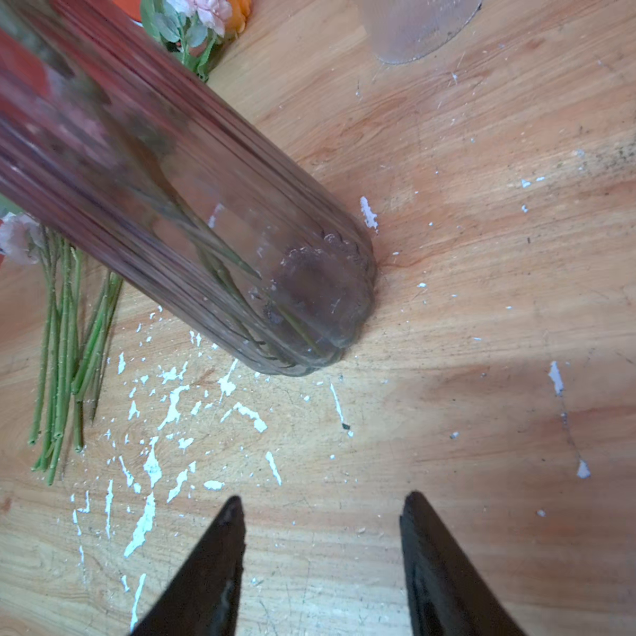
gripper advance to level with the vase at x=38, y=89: 4.2 cm
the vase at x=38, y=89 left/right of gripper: Left
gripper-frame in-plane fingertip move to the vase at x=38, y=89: 7.0 cm left, 9.3 cm up
